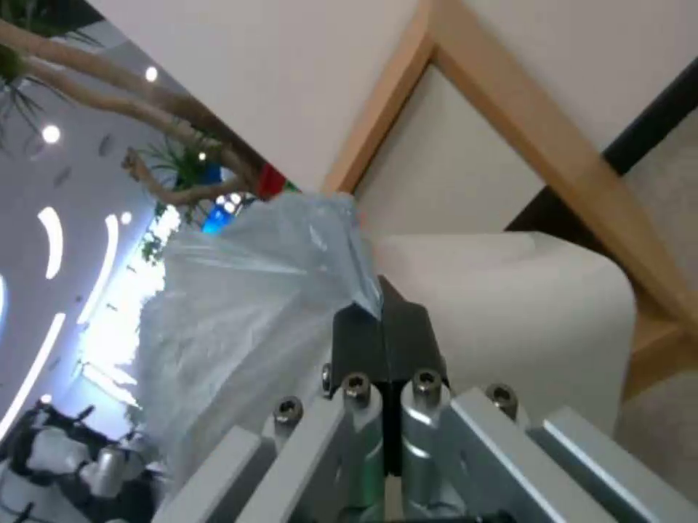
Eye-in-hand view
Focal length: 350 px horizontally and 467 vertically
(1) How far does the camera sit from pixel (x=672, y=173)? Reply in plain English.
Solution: Looking through the camera, pixel (x=672, y=173) is about 22.8 in away.
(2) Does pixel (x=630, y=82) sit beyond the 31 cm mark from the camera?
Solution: yes
